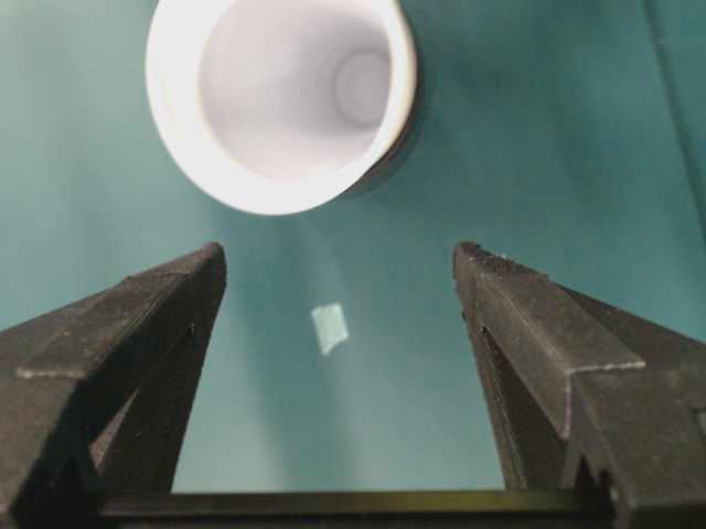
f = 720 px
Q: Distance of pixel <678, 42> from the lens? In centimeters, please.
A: 27.4
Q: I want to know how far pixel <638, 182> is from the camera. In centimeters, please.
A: 27.8
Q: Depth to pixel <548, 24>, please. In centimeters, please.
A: 27.9
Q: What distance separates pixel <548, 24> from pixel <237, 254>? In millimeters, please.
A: 154
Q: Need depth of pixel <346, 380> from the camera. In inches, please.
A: 11.7
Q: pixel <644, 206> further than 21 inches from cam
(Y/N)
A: N
